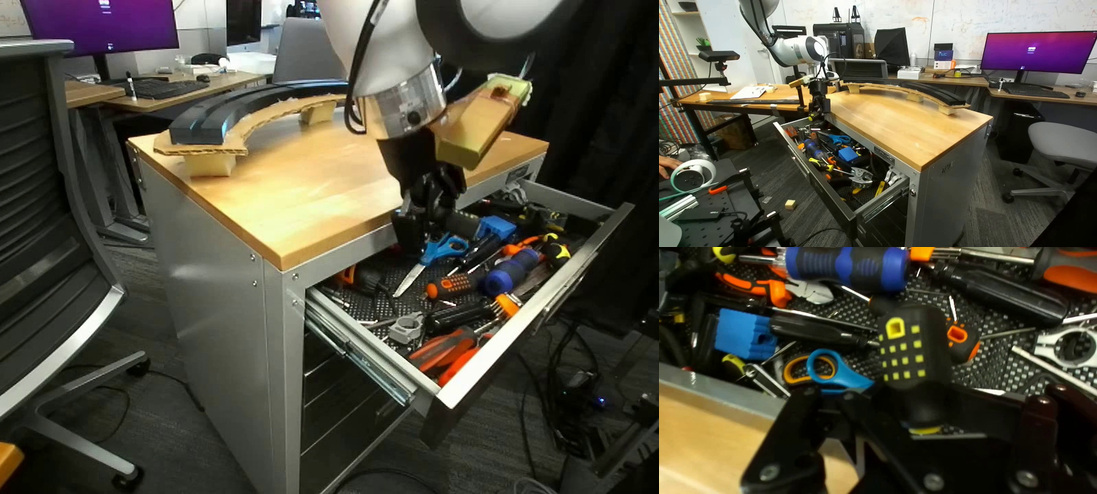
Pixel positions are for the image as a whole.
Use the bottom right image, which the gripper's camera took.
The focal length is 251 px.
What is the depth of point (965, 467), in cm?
7.8
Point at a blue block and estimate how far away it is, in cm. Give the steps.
Position in the image: (744, 334)
Edges: (716, 329), (776, 342)
Span in the image = √((776 - 716)² + (342 - 329)²) = 61 px
Actual span ≈ 7.1 cm
Distance = focal length · actual span / span in the image = 251 · 7.1 / 61 = 29.2 cm
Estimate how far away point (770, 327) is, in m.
0.272
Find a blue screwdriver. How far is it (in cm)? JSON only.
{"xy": [846, 266], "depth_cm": 22.2}
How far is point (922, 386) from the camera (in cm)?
13.7
